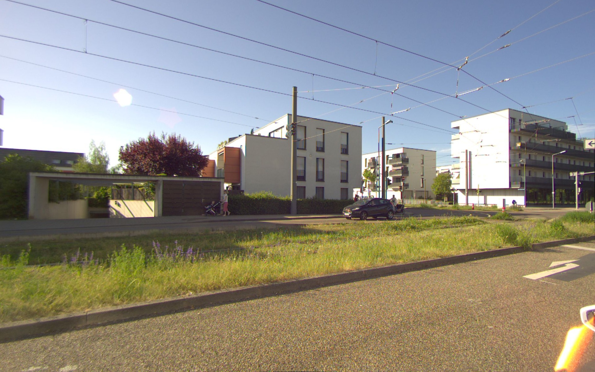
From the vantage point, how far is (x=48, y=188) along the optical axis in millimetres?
19859

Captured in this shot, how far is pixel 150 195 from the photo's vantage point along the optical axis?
25.7m

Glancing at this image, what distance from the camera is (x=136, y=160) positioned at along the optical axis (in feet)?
94.4

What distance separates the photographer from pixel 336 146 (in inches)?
1270

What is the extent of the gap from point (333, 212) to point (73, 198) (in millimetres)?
23892

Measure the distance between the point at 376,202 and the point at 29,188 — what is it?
68.3 feet

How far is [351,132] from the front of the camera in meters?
33.5

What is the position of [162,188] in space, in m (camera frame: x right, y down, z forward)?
(-9.07, 0.00, 20.18)

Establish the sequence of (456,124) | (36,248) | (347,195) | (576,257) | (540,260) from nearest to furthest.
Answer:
(540,260)
(576,257)
(36,248)
(347,195)
(456,124)

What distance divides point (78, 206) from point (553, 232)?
122 feet

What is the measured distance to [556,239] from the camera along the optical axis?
9.45 meters

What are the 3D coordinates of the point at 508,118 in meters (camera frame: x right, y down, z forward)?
(36.77, -11.79, 53.81)

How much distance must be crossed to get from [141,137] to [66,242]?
2472 centimetres

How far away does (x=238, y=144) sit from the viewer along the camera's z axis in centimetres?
2825

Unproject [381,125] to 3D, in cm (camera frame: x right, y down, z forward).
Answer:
(901, -672, 3387)

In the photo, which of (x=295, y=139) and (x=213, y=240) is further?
(x=295, y=139)

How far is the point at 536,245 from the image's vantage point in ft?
28.0

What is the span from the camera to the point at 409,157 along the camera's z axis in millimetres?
76372

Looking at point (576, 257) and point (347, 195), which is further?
point (347, 195)

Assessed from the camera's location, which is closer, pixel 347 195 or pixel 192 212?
pixel 192 212

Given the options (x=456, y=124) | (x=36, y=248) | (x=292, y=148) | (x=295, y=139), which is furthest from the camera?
(x=456, y=124)

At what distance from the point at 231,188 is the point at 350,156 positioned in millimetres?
13919

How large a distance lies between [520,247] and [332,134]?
25.0 m
